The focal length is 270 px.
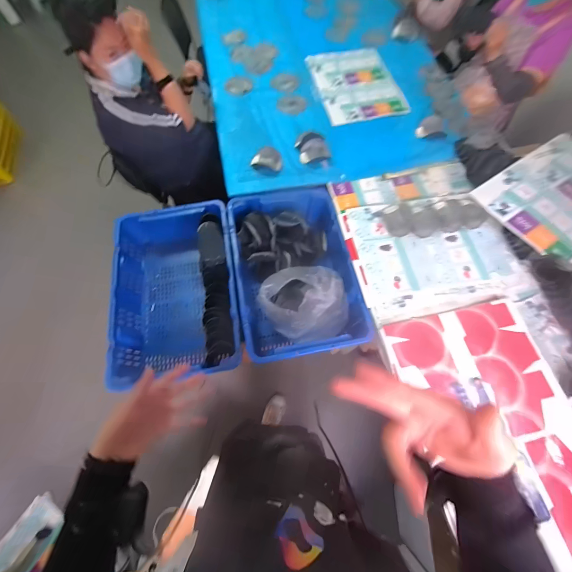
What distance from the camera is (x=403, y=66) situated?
60.59 inches

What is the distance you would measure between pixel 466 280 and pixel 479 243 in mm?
185

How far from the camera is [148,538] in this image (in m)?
0.397

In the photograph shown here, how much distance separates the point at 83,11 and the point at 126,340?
1088 mm

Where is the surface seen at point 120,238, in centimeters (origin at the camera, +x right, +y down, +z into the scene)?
(-66.1, -19.0, 107.3)

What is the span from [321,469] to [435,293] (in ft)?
2.351

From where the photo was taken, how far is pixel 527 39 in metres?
1.371

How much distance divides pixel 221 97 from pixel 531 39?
1.603 meters

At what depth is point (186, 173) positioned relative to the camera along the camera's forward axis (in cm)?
131.3

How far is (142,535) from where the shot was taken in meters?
0.395

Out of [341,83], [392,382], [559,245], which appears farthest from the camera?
[341,83]

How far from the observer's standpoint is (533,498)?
0.746 meters

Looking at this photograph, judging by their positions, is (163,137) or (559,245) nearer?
(559,245)

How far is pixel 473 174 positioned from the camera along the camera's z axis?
114.9cm

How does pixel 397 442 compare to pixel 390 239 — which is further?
pixel 390 239

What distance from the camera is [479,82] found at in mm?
1558

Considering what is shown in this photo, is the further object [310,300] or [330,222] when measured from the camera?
[330,222]

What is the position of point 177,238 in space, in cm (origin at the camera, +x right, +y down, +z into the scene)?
(-46.4, -20.3, 114.7)

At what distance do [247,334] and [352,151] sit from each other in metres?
1.001

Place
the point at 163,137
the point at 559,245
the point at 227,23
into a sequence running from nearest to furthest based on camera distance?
the point at 559,245 < the point at 163,137 < the point at 227,23

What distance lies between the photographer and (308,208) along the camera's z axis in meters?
1.220

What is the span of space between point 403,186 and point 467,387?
82.0 cm

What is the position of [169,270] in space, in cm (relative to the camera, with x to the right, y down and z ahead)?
(-50.7, -6.7, 116.8)
